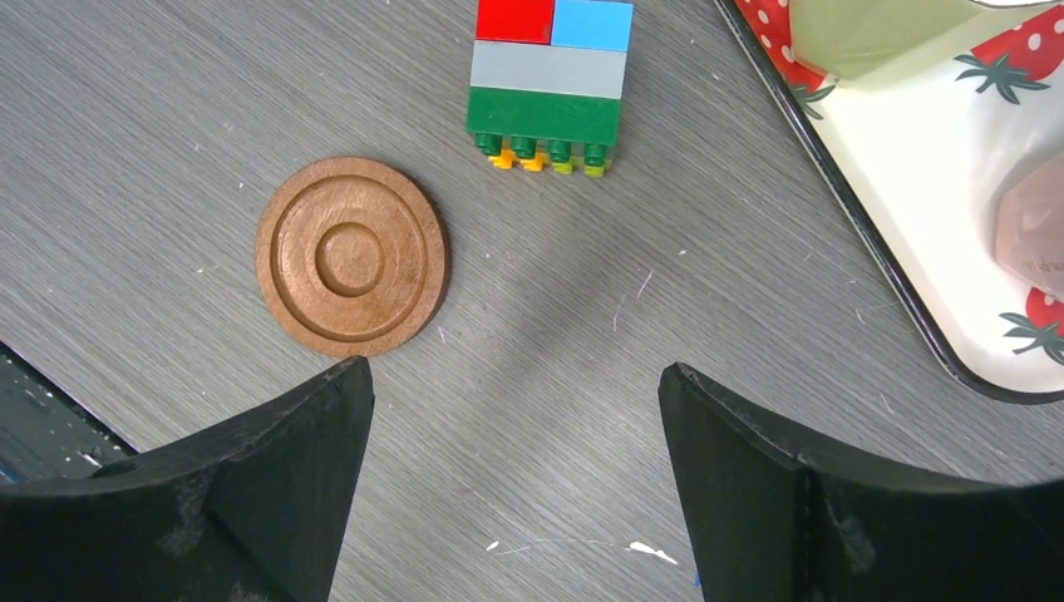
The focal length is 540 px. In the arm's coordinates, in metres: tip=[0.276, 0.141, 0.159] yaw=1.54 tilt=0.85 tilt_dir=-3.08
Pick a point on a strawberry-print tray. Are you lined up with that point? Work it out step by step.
Strawberry-print tray: pixel (921, 143)
Where the gripper would land if lowered straight down: (544, 334)
Gap right in the image ≈ 0.187 m
Gap up in the image ≈ 0.097 m
Image right, in the arm's axes = (cos(yaw), sin(yaw)) = (cos(1.54), sin(1.54)) = (0.031, 1.000)
Image up, in the arm's axes = (-sin(yaw), cos(yaw)) = (-1.000, 0.031)
Move = gap right × image right + gap up × image up = 0.187 × (0.031, 1.000) + 0.097 × (-1.000, 0.031) = (-0.091, 0.190) m
Target = tip + move = (0.276, 0.141) + (-0.091, 0.190) = (0.185, 0.331) m
Distance to move = √((-0.091)² + 0.190²) = 0.211 m
Lined up (within 0.02 m)? 0.211 ≥ 0.02, so no
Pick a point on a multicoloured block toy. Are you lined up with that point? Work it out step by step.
Multicoloured block toy: pixel (552, 43)
Where the gripper would land if lowered straight down: (544, 334)
Gap right in the image ≈ 0.007 m
Gap up in the image ≈ 0.125 m
Image right, in the arm's axes = (cos(yaw), sin(yaw)) = (cos(1.54), sin(1.54)) = (0.031, 1.000)
Image up, in the arm's axes = (-sin(yaw), cos(yaw)) = (-1.000, 0.031)
Move = gap right × image right + gap up × image up = 0.007 × (0.031, 1.000) + 0.125 × (-1.000, 0.031) = (-0.125, 0.011) m
Target = tip + move = (0.276, 0.141) + (-0.125, 0.011) = (0.151, 0.152) m
Distance to move = √((-0.125)² + 0.011²) = 0.125 m
Lined up (within 0.02 m)? 0.125 ≥ 0.02, so no
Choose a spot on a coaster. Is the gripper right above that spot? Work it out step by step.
Coaster: pixel (353, 262)
Where the gripper would land if lowered straight down: (544, 334)
Gap right in the image ≈ -0.104 m
Gap up in the image ≈ 0.039 m
Image right, in the arm's axes = (cos(yaw), sin(yaw)) = (cos(1.54), sin(1.54)) = (0.031, 1.000)
Image up, in the arm's axes = (-sin(yaw), cos(yaw)) = (-1.000, 0.031)
Move = gap right × image right + gap up × image up = -0.104 × (0.031, 1.000) + 0.039 × (-1.000, 0.031) = (-0.042, -0.103) m
Target = tip + move = (0.276, 0.141) + (-0.042, -0.103) = (0.234, 0.038) m
Distance to move = √((-0.042)² + (-0.103)²) = 0.111 m
Lined up (within 0.02 m)? 0.111 ≥ 0.02, so no
